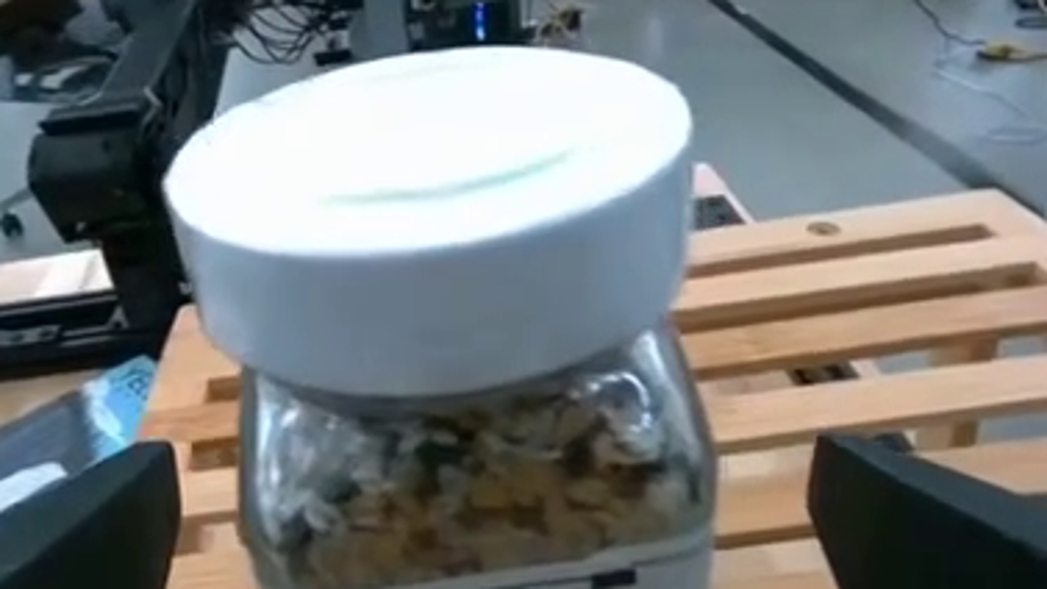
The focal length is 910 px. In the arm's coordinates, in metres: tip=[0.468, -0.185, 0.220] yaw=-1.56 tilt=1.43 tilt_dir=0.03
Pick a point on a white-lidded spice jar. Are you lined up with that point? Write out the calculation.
White-lidded spice jar: at (434, 201)
Going straight down, the gripper lands at: (499, 488)
Offset right in the image ≈ -0.003 m
Offset up in the image ≈ -0.024 m (measured parallel to the ground, though from here the point appears above the landing spot)
Image right, in the arm's axes = (cos(yaw), sin(yaw)) = (cos(-1.56), sin(-1.56)) = (0.011, -1.000)
Image up, in the arm's axes = (-sin(yaw), cos(yaw)) = (1.000, 0.011)
Move = offset right × image right + offset up × image up = -0.003 × (0.011, -1.000) + (-0.024) × (1.000, 0.011) = (-0.024, 0.003) m
New position = tip + move = (0.468, -0.185) + (-0.024, 0.003) = (0.444, -0.182) m
Length of the move = √((-0.024)² + 0.003²) = 0.024 m
Lined up (within 0.02 m)? 0.024 ≥ 0.02, so no
